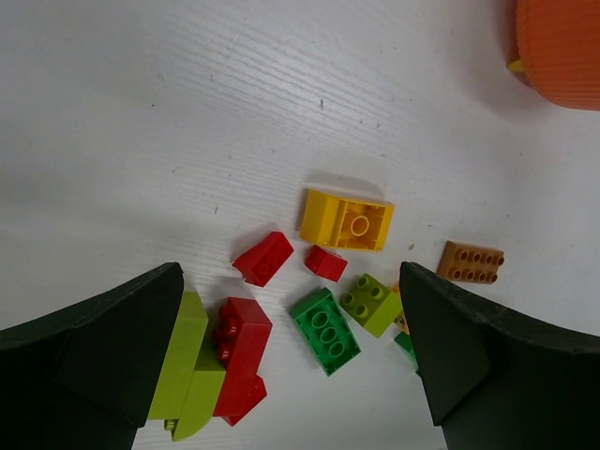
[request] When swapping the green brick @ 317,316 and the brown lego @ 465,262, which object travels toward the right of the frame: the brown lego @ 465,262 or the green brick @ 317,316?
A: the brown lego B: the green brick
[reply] B
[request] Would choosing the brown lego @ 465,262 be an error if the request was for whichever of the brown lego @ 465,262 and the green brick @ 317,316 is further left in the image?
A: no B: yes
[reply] B
